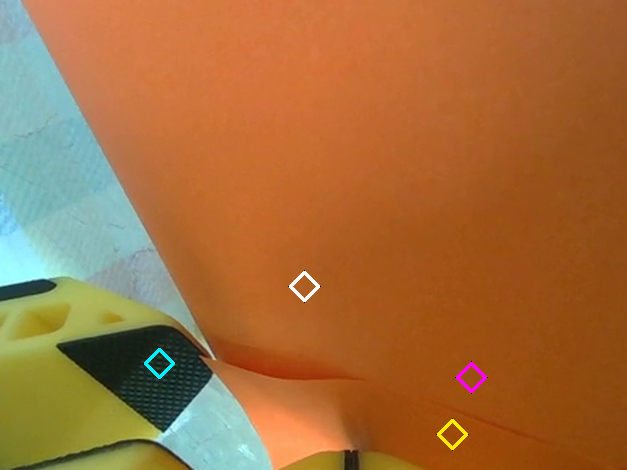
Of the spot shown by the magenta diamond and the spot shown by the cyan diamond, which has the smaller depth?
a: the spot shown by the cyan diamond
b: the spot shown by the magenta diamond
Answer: b
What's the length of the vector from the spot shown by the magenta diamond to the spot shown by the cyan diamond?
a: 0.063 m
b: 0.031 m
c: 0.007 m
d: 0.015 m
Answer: a
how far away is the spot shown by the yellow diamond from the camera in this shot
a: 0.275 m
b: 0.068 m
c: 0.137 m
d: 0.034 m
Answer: b
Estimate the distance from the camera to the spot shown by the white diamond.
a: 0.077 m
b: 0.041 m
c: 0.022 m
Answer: a
